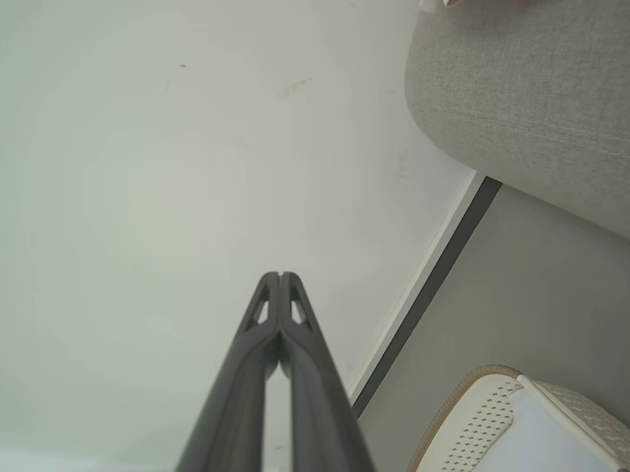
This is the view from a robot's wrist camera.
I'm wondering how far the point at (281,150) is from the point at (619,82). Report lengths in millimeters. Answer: 429
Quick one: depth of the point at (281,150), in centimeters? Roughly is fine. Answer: 54
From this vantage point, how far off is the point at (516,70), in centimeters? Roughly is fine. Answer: 23
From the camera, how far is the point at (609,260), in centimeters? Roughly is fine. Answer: 45
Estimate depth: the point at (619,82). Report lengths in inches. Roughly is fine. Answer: 7
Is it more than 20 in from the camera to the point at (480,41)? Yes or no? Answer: No.
